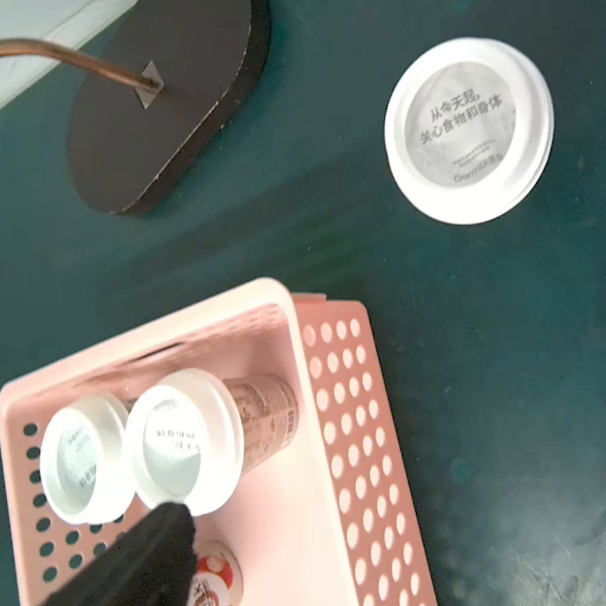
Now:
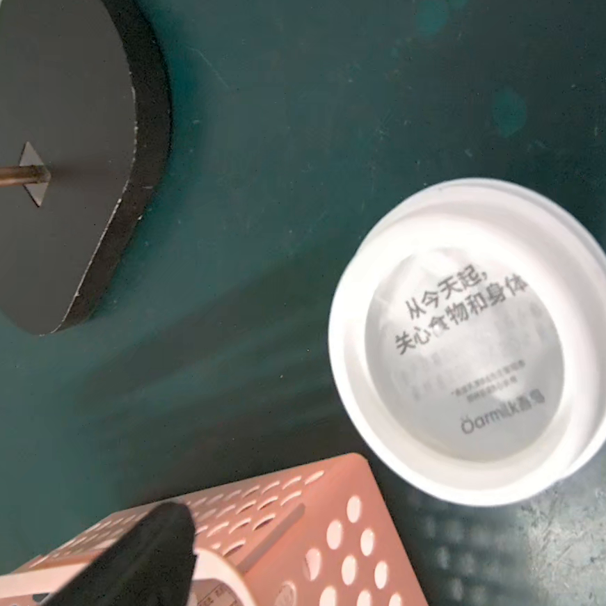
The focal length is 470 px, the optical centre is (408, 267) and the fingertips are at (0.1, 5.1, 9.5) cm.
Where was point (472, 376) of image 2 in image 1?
[463, 152]
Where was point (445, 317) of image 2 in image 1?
[452, 121]
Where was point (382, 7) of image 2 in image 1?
out of view
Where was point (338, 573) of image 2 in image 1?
[341, 353]
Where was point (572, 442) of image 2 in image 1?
[512, 174]
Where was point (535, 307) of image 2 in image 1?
[504, 116]
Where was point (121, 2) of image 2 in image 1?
out of view
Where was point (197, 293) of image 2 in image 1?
[253, 186]
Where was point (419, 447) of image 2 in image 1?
[428, 183]
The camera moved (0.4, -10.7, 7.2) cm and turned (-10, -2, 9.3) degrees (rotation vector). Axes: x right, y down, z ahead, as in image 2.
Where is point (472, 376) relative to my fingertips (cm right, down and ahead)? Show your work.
Same point in image 1: (463, 152)
Lens distortion: small
Without the rotation = (463, 152) rotated by (10, 2, -9.3) degrees = (456, 50)
Shift in y = 50 − 376 = -326 px
Pixels from centre = 50 − 267 = -217 px
Depth = (focal length × move down − pixels from centre × move ahead) ÷ shift = (470 × (-10.7) − (-217) × 7.2) ÷ (-326) = (-5029 − (-1562.4)) ÷ (-326) = -3466.6 ÷ (-326) = 10.6 cm
Right of the camera ≈ 1.4 cm
Down from the camera ≈ 2.3 cm
From the fingertips = (right, down, depth) − fingertips = (1.4, 2.3, 10.6) − (0.1, 5.1, 9.5) = (1.3, -2.8, 1.1) cm
Between the fingers? no
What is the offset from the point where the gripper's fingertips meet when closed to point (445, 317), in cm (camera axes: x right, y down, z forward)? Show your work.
Same point in image 1: (452, 121)
Lens distortion: small
Without the rotation = (452, 121) rotated by (10, 2, -9.3) degrees = (439, 17)
Shift in y = 17 − 317 = -300 px
Pixels from centre = 17 − 267 = -250 px
Depth = (focal length × move down − pixels from centre × move ahead) ÷ shift = (470 × (-10.7) − (-250) × 7.2) ÷ (-300) = (-5029 − (-1800)) ÷ (-300) = -3229 ÷ (-300) = 10.8 cm
Right of the camera = (x − centre x) × depth ÷ focal length = (445 − 408) × 10.8 ÷ 470 = 0.9 cm
Down from the camera = (y − centre y) × depth ÷ focal length = (317 − 267) × 10.8 ÷ 470 = 1.1 cm
From the fingertips = (right, down, depth) − fingertips = (0.9, 1.1, 10.8) − (0.1, 5.1, 9.5) = (0.8, -4.0, 1.3) cm
Between the fingers? no
